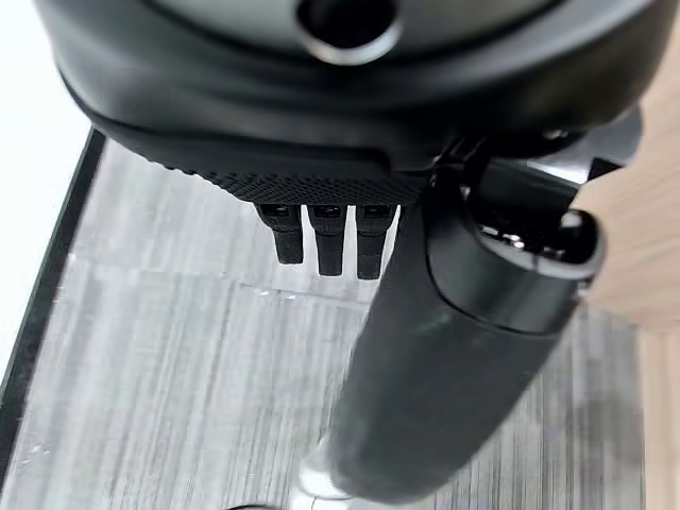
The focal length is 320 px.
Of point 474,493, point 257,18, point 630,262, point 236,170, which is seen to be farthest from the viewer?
point 474,493

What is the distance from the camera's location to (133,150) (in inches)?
2.41

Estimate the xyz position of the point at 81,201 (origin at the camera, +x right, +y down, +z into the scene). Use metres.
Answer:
(-0.571, -0.138, 0.666)

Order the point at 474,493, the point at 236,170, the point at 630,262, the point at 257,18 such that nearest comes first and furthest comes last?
the point at 257,18, the point at 236,170, the point at 630,262, the point at 474,493

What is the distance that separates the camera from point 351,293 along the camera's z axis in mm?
658

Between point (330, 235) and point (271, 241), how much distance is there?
54.2cm

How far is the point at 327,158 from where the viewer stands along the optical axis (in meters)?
0.058

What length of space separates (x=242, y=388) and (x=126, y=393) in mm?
210

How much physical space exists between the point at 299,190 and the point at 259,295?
1.975 ft

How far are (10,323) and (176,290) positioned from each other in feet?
0.889

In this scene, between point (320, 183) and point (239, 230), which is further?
point (239, 230)

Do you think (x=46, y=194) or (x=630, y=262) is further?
(x=46, y=194)

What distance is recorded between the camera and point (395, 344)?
0.062 metres

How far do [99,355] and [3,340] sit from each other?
0.481 feet

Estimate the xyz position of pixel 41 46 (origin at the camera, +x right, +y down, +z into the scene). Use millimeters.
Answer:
(-548, -386, 544)

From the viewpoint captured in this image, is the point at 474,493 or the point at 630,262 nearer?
the point at 630,262

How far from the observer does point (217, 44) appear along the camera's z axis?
0.041 meters

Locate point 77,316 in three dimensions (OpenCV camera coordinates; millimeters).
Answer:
(-540, 93, 621)

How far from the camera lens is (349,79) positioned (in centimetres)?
4.5

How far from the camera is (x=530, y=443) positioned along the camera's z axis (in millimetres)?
608

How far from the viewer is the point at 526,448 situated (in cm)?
60.5

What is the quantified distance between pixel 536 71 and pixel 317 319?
621 mm

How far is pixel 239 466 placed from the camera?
1.881 ft
